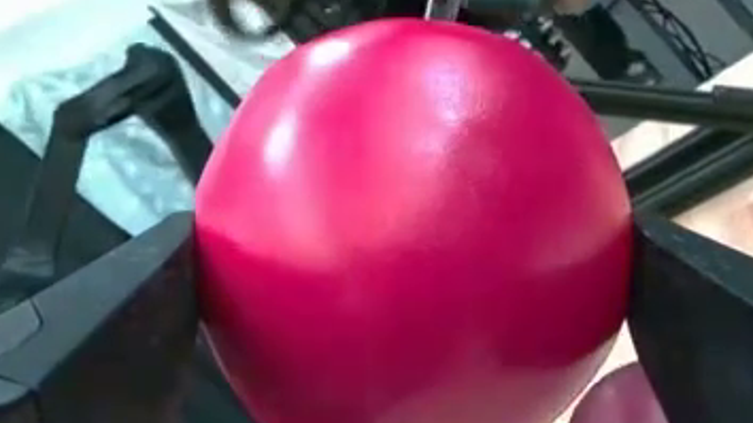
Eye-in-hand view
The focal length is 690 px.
In the gripper's camera frame: up or down to point at the apple at pixel [409, 241]? Tell me briefly. -> Direction: up.
